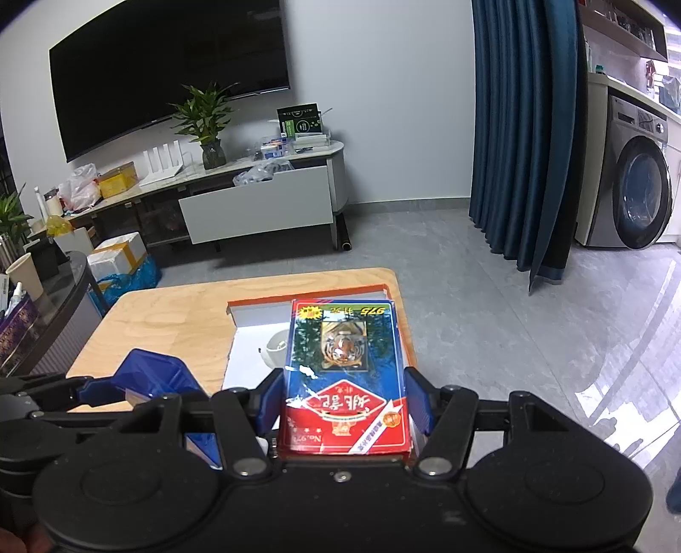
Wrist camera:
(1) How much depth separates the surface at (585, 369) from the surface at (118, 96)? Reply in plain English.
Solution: By about 31.8 centimetres.
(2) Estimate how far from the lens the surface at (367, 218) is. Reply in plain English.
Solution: The surface at (367, 218) sits about 168.2 centimetres away.
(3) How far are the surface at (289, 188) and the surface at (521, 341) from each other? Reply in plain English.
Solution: Best guess: 97.5 centimetres.
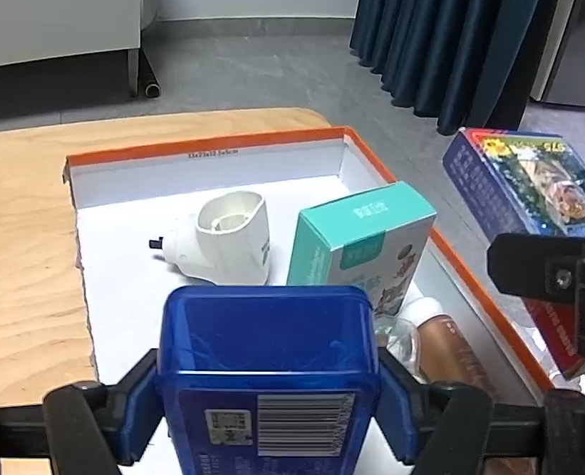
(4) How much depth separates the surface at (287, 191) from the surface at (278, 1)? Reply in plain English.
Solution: By about 121.8 centimetres.
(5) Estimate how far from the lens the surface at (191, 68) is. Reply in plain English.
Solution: The surface at (191, 68) sits about 147.5 centimetres away.
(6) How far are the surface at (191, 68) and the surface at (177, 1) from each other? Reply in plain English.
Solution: Best guess: 27.5 centimetres.
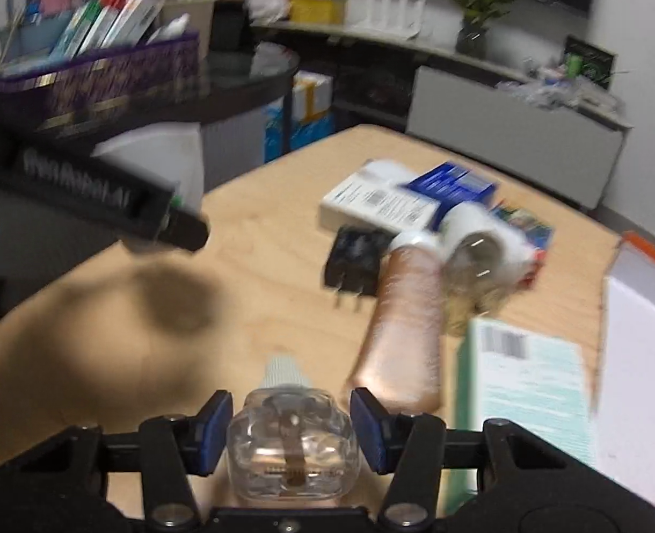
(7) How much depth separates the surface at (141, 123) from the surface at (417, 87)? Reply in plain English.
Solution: By about 72.0 centimetres.
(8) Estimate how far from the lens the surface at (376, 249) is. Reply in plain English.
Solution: The surface at (376, 249) sits about 25.8 centimetres away.
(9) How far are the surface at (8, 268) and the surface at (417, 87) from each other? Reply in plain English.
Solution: Best guess: 107.3 centimetres.
